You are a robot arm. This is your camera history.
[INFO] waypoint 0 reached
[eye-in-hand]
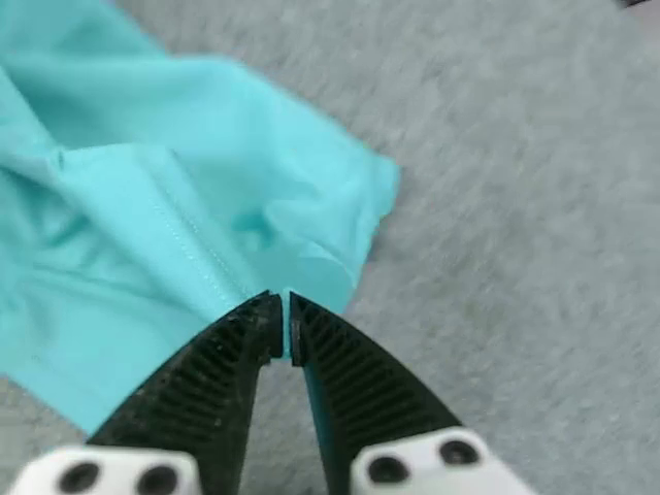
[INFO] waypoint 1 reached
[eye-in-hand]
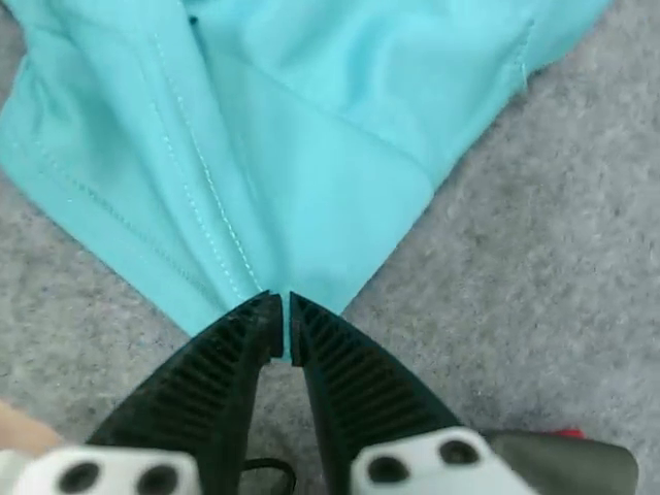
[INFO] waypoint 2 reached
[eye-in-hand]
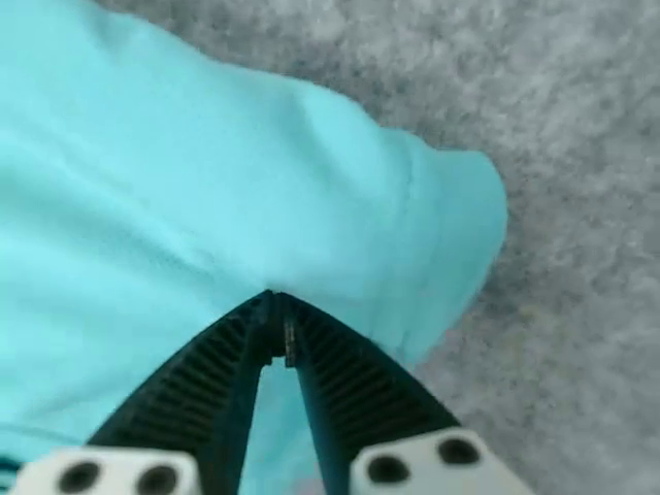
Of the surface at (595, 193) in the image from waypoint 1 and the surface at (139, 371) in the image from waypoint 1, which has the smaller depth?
the surface at (139, 371) in the image from waypoint 1
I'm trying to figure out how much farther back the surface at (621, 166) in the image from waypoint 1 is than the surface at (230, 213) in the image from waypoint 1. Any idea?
about 5.7 cm
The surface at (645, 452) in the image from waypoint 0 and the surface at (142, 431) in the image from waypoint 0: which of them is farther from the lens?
the surface at (645, 452) in the image from waypoint 0
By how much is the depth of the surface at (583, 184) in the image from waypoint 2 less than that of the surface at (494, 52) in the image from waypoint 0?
21.0 cm
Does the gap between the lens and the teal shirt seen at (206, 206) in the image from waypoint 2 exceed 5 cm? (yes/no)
yes
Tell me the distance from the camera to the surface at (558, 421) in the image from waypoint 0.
about 36.6 cm
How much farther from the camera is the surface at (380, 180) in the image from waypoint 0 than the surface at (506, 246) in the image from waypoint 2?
15.9 cm
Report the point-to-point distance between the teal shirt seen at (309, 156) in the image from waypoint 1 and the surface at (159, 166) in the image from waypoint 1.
about 5.3 cm
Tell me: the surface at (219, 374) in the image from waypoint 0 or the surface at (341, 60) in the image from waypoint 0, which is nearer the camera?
the surface at (219, 374) in the image from waypoint 0
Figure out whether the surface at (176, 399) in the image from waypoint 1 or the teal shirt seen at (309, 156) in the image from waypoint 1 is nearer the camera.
the surface at (176, 399) in the image from waypoint 1
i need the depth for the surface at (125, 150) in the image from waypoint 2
about 10.5 cm
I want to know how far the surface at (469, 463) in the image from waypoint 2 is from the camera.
about 7.6 cm
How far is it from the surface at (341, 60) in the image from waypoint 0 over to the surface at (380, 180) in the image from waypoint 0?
about 8.0 cm
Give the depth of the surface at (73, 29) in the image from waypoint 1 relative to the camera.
about 14.6 cm
